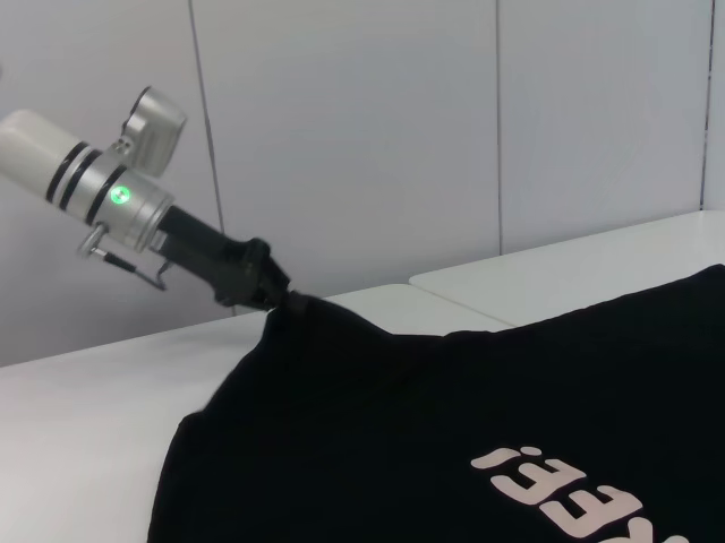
Question: ok so point [173, 463] and point [478, 85], which one is further away from the camera in this shot
Answer: Point [478, 85].

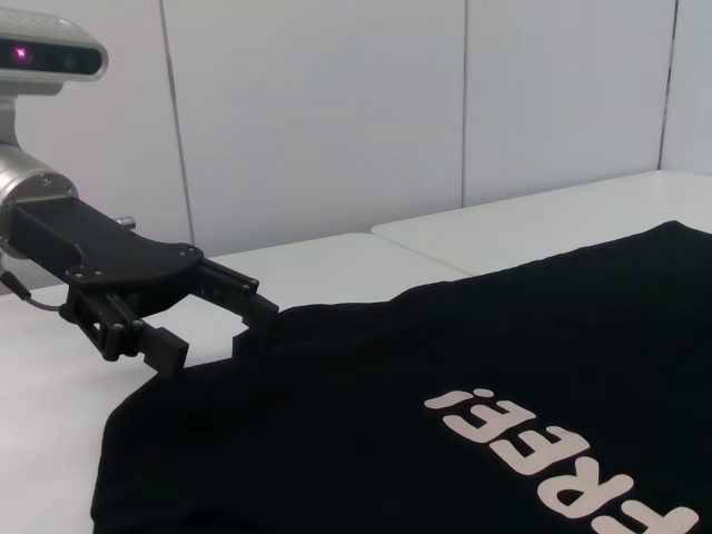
Question: ok so point [463, 71] and point [132, 446], which one is further away from the camera in this shot
Answer: Point [463, 71].

